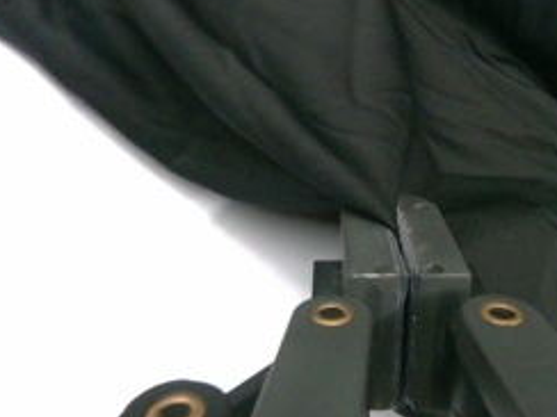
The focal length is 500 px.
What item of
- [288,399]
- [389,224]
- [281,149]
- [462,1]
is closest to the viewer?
[288,399]

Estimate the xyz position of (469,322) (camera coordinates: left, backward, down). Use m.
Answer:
(-0.027, -0.067, 0.016)

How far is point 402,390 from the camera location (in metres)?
0.086

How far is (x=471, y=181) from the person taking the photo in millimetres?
149

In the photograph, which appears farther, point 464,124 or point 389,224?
point 464,124

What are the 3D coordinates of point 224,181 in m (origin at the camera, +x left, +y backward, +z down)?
(0.015, -0.147, -0.008)

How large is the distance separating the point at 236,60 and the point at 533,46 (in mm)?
109

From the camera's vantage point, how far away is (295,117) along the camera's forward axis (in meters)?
0.127

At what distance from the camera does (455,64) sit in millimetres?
166

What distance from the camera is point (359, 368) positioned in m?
0.059

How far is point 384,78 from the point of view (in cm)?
13.8

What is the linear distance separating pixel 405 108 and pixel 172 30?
0.068 metres

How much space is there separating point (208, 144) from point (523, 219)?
0.334ft

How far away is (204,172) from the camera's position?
0.148m

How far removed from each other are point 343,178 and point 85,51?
0.091 metres

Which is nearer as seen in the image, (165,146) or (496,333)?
(496,333)

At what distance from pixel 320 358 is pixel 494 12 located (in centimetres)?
15.5

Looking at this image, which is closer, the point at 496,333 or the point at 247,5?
the point at 496,333

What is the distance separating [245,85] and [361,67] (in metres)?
0.034

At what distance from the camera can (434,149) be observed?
0.152m

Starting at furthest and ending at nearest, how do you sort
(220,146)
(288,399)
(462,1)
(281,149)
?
(462,1)
(220,146)
(281,149)
(288,399)

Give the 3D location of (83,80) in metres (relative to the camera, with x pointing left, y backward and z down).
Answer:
(0.056, -0.153, -0.038)

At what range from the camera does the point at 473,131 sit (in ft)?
0.515
